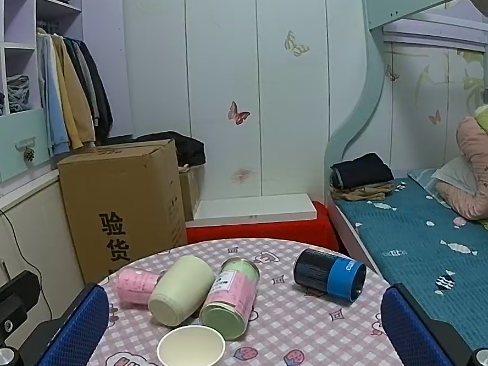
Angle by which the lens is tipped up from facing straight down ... 74 deg
